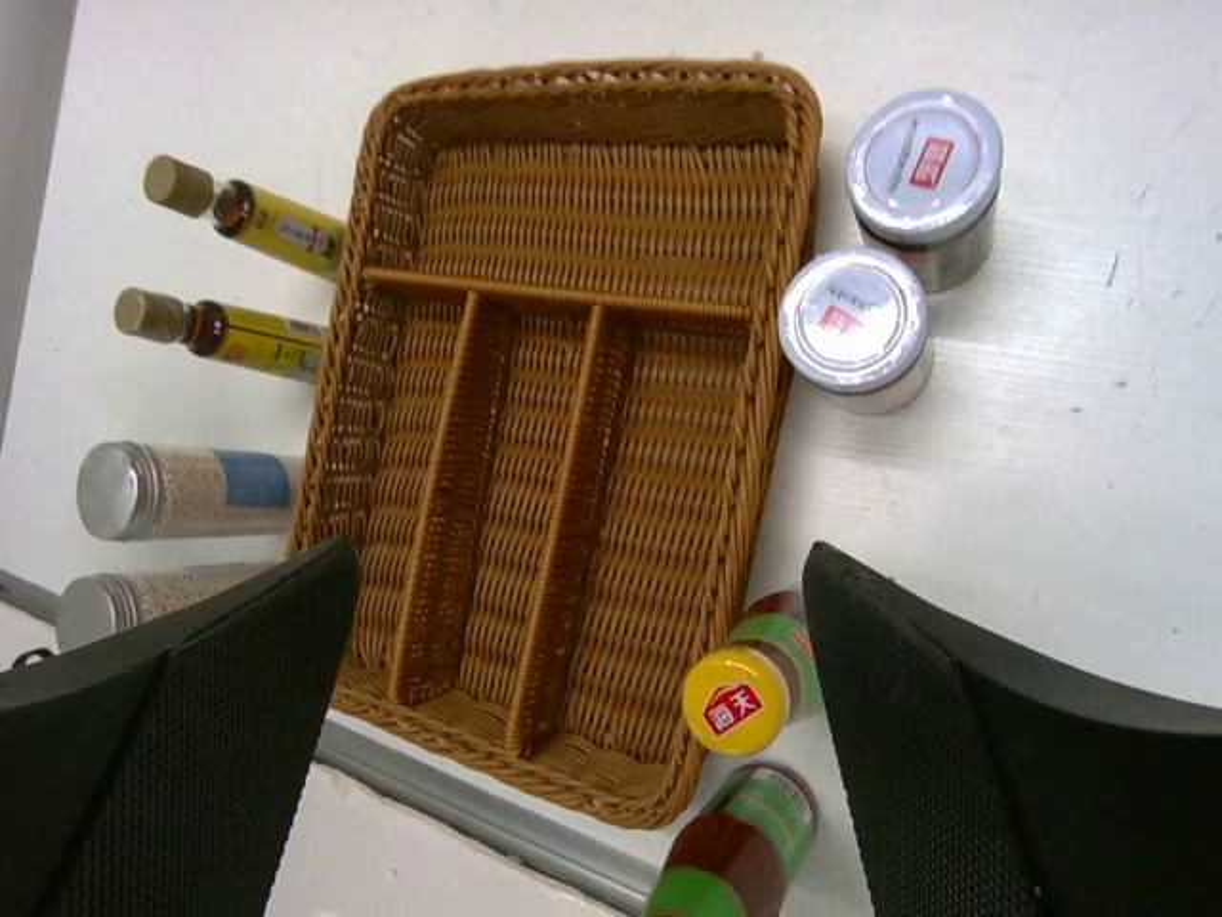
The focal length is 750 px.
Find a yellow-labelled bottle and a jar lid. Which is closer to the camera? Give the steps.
Yellow-labelled bottle: pixel (264, 220), depth ≈ 47.0 cm
Jar lid: pixel (923, 176), depth ≈ 30.6 cm
Depths: 30.6 < 47.0
Closer to the camera: jar lid
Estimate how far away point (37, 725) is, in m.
0.066
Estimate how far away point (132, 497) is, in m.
0.423
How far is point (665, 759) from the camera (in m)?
0.431
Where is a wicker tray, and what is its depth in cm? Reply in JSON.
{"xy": [548, 411], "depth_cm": 47.5}
